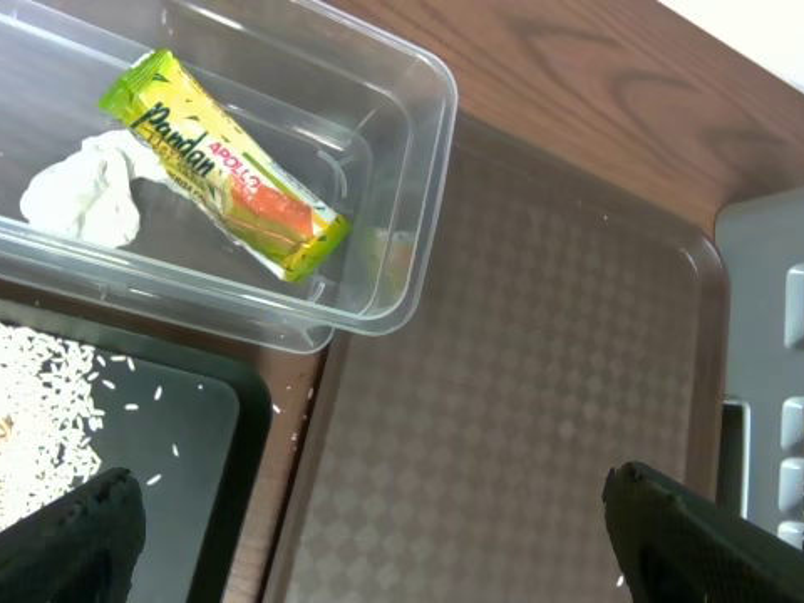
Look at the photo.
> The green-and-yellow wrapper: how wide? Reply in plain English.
Looks like 4.5cm.
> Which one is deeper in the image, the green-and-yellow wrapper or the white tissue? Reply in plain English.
The green-and-yellow wrapper is farther.
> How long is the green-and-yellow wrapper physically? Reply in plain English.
Probably 13.5cm.
